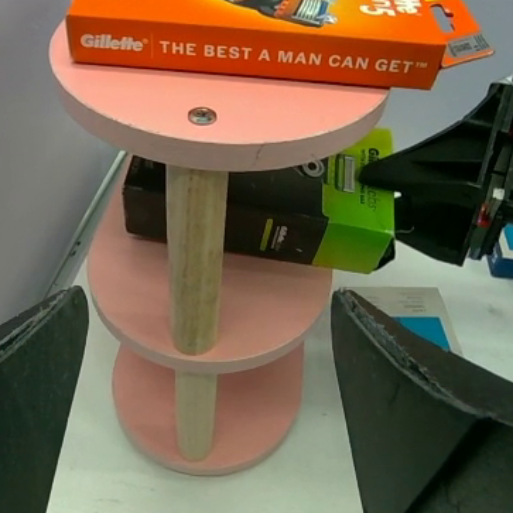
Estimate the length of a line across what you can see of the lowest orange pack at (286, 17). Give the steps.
True span ≈ 19.6 cm
Endpoints: (72, 0), (479, 33)
Span in pixels = √((479 − 72)² + (33 − 0)²) = 408 px
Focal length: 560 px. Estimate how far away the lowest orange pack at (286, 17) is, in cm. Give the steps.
Distance = focal length × true span / span in pixels = 560 × 19.6 / 408 = 26.9 cm
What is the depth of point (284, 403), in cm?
50.9
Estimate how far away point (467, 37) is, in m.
0.268
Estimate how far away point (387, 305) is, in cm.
59.1
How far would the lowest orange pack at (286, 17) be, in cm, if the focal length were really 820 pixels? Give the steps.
Distance = focal length × true span / span in pixels = 820 × 19.6 / 408 = 39.4 cm
